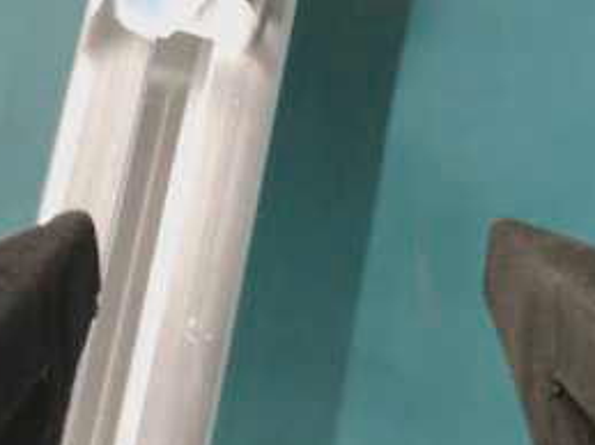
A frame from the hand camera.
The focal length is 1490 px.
- Estimate the camera's range to the point at (51,21).
- roughly 241 millimeters
- Estimate the camera's range to the point at (354,161).
- roughly 242 millimeters
- Estimate the camera's range to the point at (318,154).
- roughly 241 millimeters
- Estimate the camera's range to the point at (554,409).
- roughly 134 millimeters
- Estimate the camera's range to the point at (173,368).
- roughly 198 millimeters
- Estimate the camera's range to the point at (403,290).
- roughly 237 millimeters
- distance from camera to the point at (575,189)?
- roughly 247 millimeters
- I want to know how far the point at (318,154) is from the point at (554,409).
- roughly 112 millimeters
